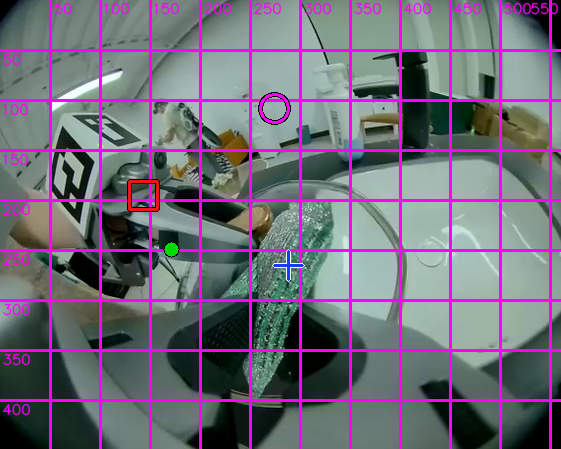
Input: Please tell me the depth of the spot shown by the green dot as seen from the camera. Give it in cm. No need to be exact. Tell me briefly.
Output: Maybe 9cm.
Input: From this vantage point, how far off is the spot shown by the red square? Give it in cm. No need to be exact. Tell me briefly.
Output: It's 9cm away.
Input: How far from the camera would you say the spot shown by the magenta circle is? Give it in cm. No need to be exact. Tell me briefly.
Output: 210cm or so.
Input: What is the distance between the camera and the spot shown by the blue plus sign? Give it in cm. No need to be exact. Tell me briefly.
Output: 7cm or so.
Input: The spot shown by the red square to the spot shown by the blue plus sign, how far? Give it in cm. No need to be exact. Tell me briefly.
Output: Roughly 13cm in a straight line.
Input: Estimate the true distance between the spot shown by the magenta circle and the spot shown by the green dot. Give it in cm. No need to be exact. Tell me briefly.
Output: That's roughly 282cm.
